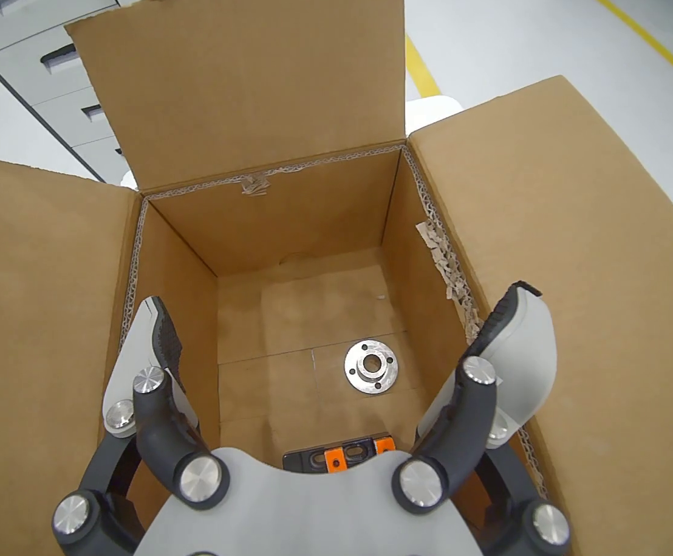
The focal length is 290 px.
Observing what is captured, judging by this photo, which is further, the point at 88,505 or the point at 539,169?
the point at 539,169

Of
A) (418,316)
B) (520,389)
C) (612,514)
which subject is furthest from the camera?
(418,316)

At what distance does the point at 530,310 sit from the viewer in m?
0.089

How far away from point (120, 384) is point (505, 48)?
1.999m

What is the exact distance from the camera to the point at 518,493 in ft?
0.245

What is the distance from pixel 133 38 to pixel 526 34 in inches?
80.36

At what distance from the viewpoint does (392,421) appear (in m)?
0.300

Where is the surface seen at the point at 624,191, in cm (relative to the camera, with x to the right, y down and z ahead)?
(17.3, -5.1, 17.6)

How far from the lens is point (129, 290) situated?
0.201m

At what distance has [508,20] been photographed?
1.532 m

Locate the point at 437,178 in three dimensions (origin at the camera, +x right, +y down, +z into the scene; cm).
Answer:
(7.2, -6.7, 21.1)

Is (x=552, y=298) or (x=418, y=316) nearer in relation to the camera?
(x=552, y=298)

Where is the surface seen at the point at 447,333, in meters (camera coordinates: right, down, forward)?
(0.080, 0.043, 0.221)

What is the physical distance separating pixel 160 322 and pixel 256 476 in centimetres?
6.4

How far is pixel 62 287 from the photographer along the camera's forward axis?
174 mm

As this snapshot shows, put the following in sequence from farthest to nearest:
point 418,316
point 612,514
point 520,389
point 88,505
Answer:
point 418,316
point 612,514
point 520,389
point 88,505

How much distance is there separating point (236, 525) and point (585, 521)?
0.165 metres

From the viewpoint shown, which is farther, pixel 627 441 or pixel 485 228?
pixel 485 228

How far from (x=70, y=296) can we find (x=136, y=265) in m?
0.046

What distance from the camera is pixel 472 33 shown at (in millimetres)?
1493

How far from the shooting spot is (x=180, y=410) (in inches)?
3.04

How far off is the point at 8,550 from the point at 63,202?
20.8 cm

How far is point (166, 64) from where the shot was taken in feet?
0.597
